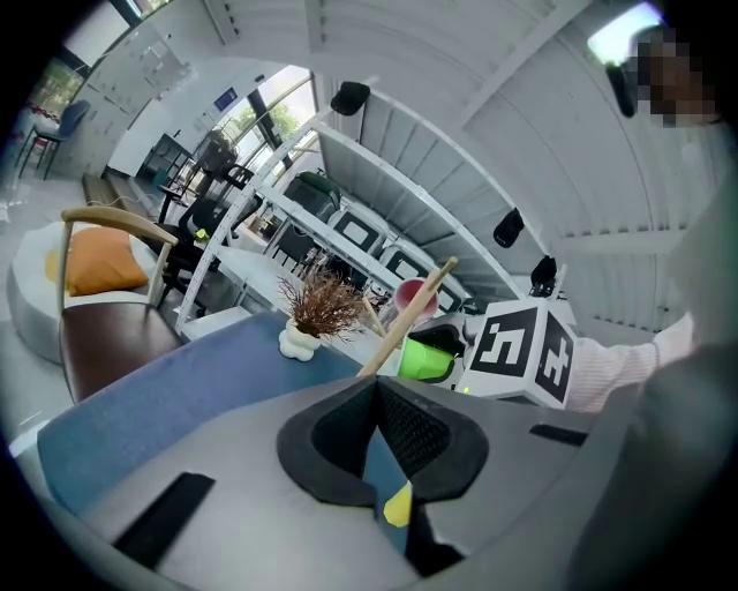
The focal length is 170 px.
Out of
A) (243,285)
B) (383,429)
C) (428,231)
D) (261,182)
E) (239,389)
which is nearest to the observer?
(383,429)

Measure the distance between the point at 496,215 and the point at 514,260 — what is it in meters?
0.515

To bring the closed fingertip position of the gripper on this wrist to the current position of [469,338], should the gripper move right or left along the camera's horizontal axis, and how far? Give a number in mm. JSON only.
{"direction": "right", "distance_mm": 84}

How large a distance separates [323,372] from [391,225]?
119.4 cm

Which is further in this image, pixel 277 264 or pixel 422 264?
pixel 277 264

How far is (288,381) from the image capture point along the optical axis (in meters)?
0.328

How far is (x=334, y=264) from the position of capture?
273.8 centimetres

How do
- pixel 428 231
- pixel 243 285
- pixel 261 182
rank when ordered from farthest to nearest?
1. pixel 243 285
2. pixel 428 231
3. pixel 261 182

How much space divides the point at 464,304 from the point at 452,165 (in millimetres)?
897

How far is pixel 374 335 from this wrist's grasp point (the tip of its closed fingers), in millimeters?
1220

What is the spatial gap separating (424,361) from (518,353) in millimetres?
140

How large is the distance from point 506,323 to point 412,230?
1214 millimetres

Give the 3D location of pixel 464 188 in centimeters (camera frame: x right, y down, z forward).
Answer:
(62.2, -71.5, 101.7)

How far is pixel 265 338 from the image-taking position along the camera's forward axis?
0.400 m

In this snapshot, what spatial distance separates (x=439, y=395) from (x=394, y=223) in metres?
1.355

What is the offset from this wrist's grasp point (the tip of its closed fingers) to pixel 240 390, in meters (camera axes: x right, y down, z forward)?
(-0.228, 0.109, 0.113)

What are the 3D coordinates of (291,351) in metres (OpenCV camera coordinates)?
(-0.205, 0.147, 0.397)

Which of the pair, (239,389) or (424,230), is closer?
(239,389)

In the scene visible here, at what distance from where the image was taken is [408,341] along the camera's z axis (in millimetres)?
240

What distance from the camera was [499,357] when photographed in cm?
10.2

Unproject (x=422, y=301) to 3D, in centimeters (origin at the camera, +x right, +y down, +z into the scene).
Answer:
(6.8, 1.3, 23.8)

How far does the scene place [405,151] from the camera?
1.031 meters

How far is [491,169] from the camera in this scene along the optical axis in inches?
54.97

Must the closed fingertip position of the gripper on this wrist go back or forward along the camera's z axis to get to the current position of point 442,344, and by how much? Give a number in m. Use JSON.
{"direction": "forward", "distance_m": 0.131}

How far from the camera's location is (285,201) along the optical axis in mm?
670

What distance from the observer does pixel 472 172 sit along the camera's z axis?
0.854 m

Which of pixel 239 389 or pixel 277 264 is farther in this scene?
pixel 277 264
